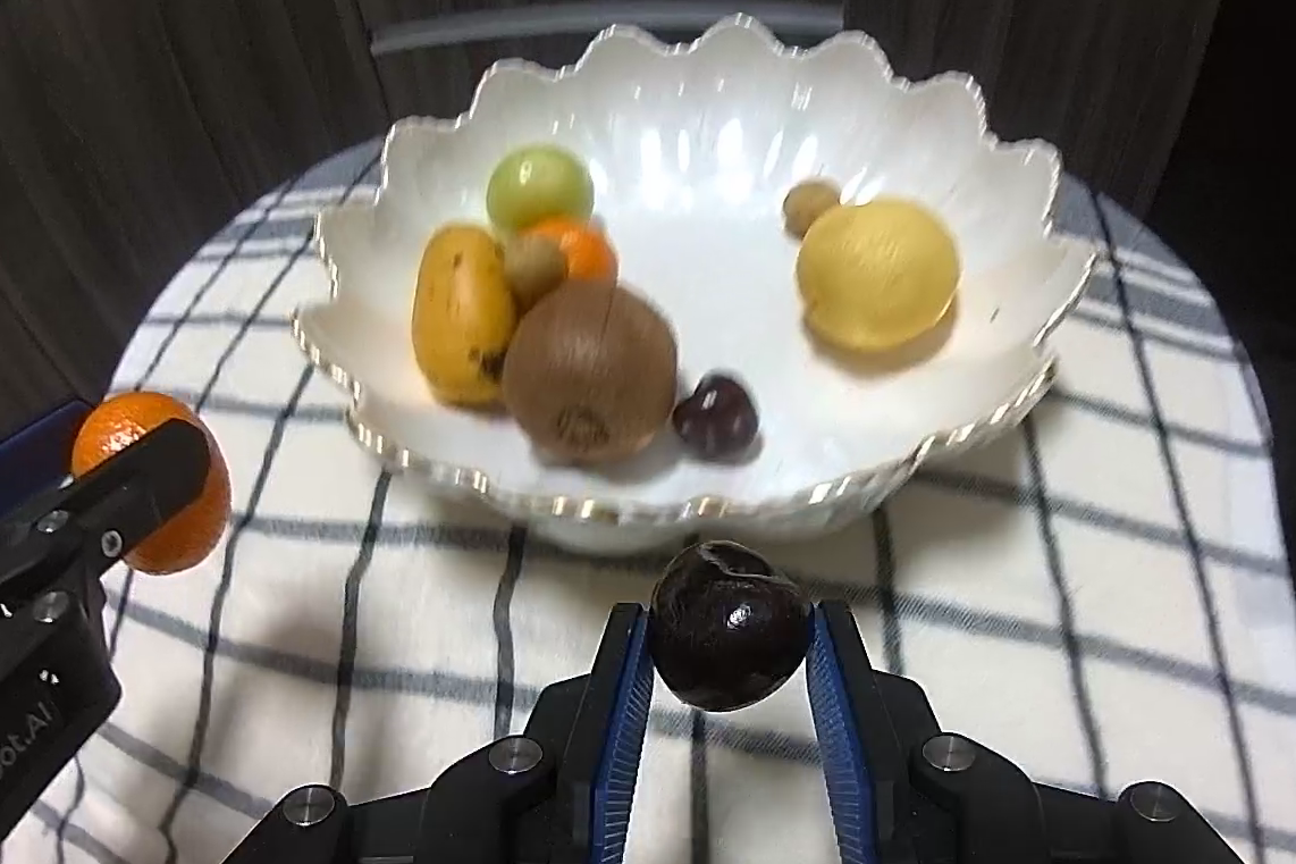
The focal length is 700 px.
the yellow lemon width (real) (metres): 0.058
the brown kiwi at x=594, y=361 width (real) (metres): 0.056
depth of the small brown nut-like fruit at x=796, y=208 (metres): 0.292
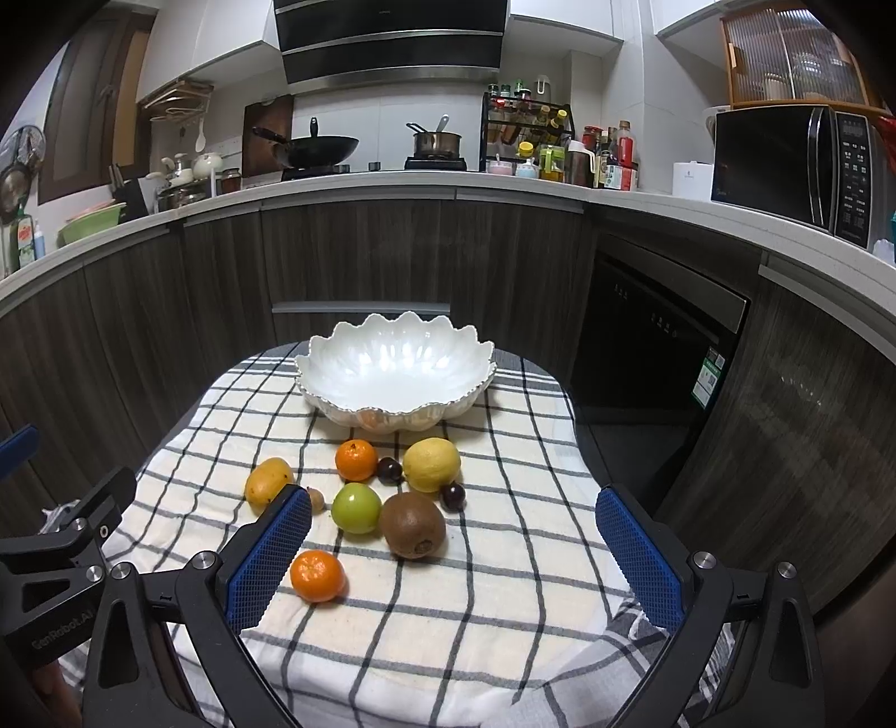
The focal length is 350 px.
the lemon at x=430, y=463 width (real) (metres): 0.059
depth of the checked cloth (metres): 0.227
